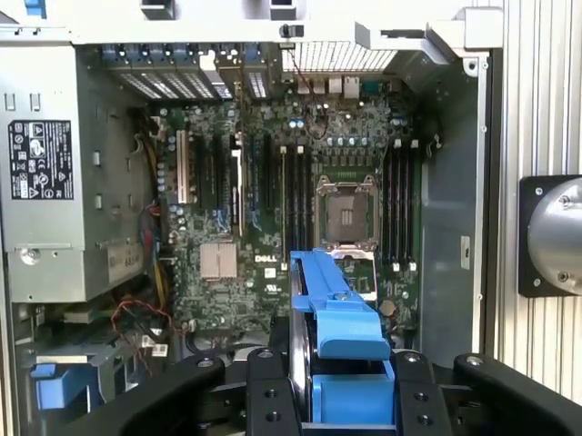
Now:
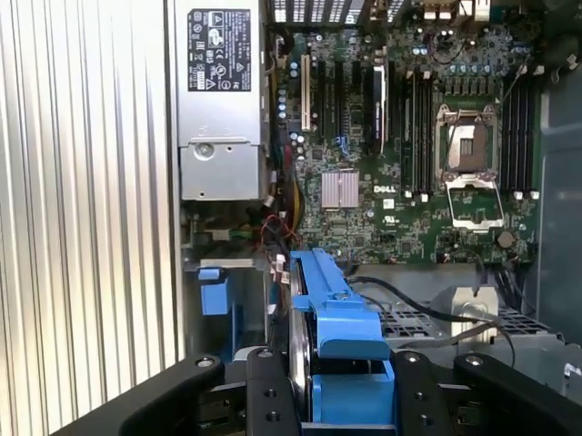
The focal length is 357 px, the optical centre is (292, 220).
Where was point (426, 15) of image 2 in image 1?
[300, 91]
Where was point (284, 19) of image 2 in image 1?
[159, 96]
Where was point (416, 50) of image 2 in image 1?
[292, 123]
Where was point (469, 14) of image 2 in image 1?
[339, 91]
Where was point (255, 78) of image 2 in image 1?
[77, 186]
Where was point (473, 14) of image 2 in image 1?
[343, 91]
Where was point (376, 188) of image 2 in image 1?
[257, 258]
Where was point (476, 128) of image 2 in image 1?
[356, 199]
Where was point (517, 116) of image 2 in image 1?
[398, 187]
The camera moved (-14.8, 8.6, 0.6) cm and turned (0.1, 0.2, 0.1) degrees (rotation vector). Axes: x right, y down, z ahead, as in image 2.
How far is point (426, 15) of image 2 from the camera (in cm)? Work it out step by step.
In image 1: (300, 91)
Lens distortion: small
Corrected for the turn = (300, 91) rotated by (-0.1, -0.2, -0.1) degrees = (299, 92)
Disparity in x = 299 - 426 = -127 px
Pixels from centre = 299 - 292 = 7 px
Depth = (focal length * move right - pixels from centre * move ahead) / disparity = (357 * (-14.8) - 7 * 0.6) / (-127) = (-5283.6 - 4.2) / (-127) = -5287.8 / (-127) = 41.6 cm
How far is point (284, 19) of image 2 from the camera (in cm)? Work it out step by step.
In image 1: (159, 96)
Lens distortion: small
Corrected for the turn = (159, 96) rotated by (-0.1, -0.2, -0.1) degrees = (157, 97)
Disparity in x = 157 - 284 = -127 px
Pixels from centre = 157 - 292 = -135 px
Depth = (focal length * move right - pixels from centre * move ahead) / disparity = (357 * (-14.8) - (-135) * 0.6) / (-127) = (-5283.6 - (-81)) / (-127) = -5202.6 / (-127) = 41.0 cm
